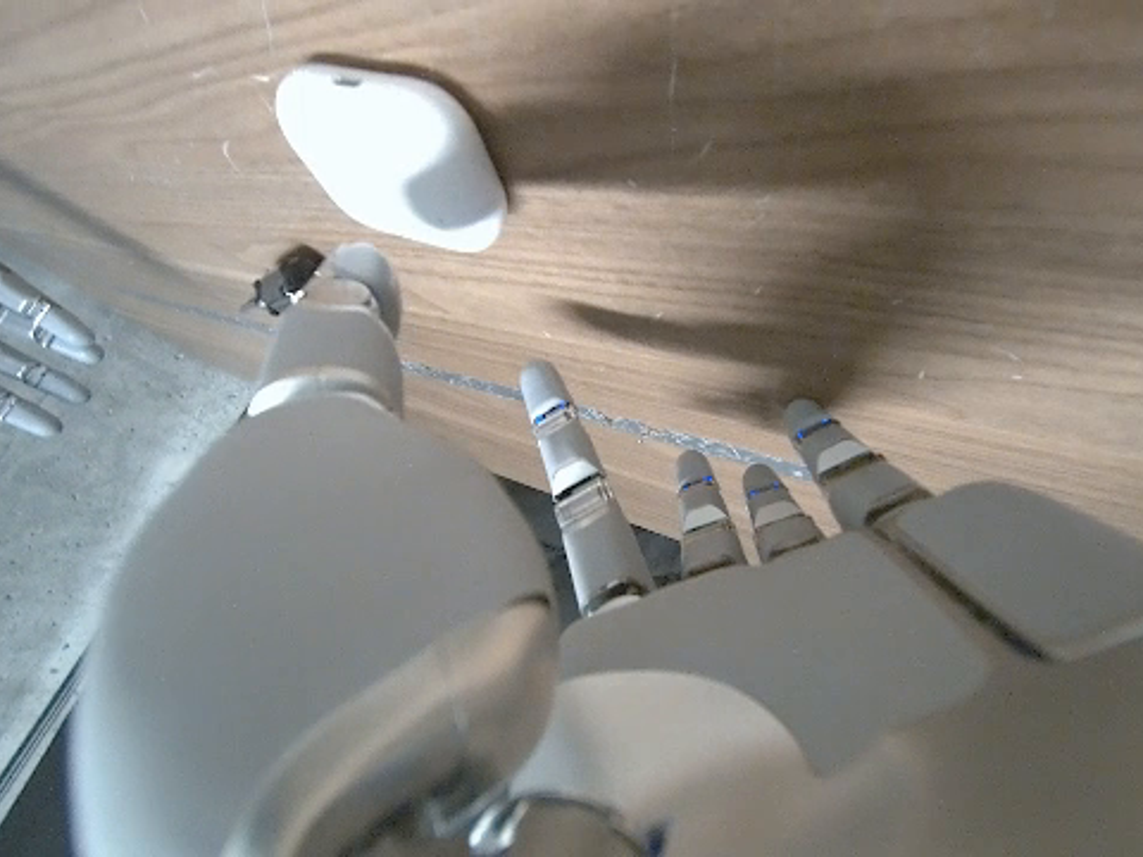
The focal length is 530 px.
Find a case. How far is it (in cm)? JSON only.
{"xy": [389, 153], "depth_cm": 14.4}
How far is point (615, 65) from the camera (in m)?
0.107
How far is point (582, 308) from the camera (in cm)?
19.9
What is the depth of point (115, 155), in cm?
25.9
